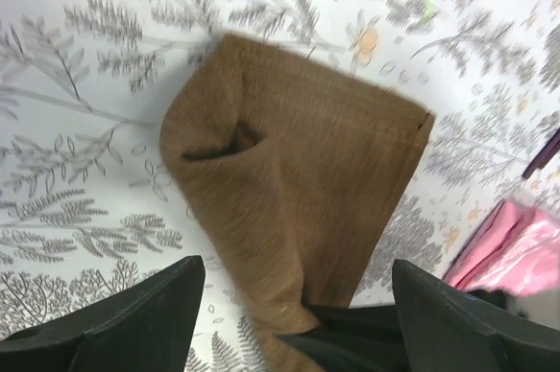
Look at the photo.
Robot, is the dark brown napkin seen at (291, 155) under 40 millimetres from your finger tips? No.
